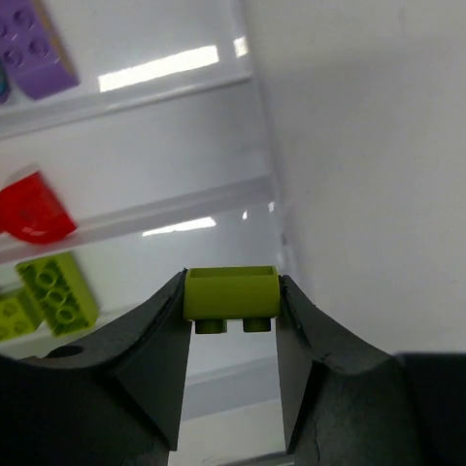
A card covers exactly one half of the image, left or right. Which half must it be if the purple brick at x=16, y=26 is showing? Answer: right
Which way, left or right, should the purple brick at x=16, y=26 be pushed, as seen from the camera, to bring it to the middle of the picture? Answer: right
